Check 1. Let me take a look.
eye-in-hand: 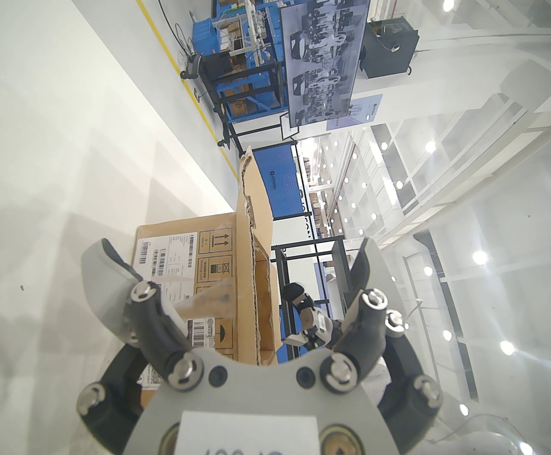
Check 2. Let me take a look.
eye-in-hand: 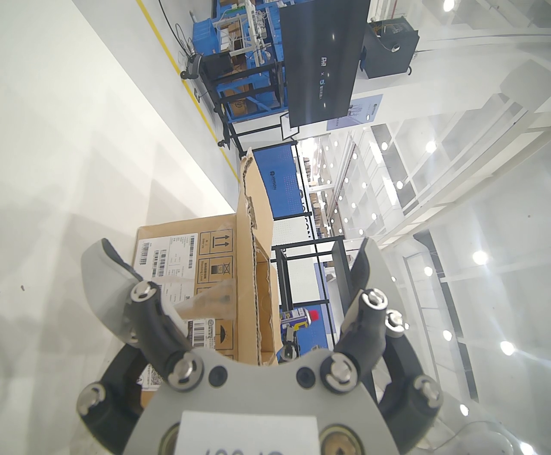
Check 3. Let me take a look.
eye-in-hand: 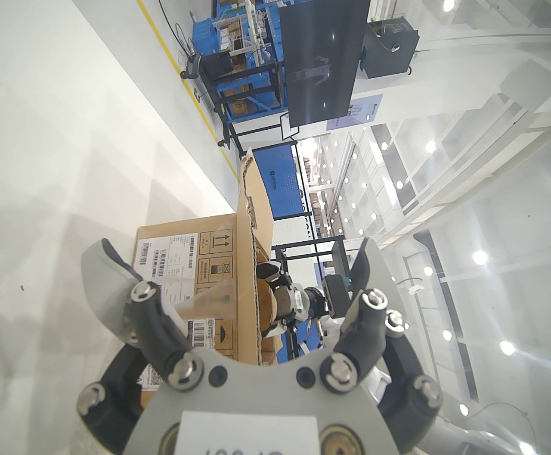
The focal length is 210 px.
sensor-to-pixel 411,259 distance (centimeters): 507
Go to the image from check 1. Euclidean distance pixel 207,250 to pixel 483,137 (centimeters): 507
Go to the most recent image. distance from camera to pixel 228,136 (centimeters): 310
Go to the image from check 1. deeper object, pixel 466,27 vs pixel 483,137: pixel 483,137
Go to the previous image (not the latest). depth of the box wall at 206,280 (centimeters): 26
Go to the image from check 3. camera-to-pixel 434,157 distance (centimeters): 405
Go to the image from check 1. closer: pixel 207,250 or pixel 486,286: pixel 207,250
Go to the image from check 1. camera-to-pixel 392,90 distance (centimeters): 288
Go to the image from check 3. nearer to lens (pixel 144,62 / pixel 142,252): pixel 142,252
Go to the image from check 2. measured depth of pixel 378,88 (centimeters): 286
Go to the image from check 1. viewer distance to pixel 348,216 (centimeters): 566
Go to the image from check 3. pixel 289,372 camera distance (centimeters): 6
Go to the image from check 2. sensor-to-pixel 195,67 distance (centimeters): 196
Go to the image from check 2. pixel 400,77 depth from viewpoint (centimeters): 282
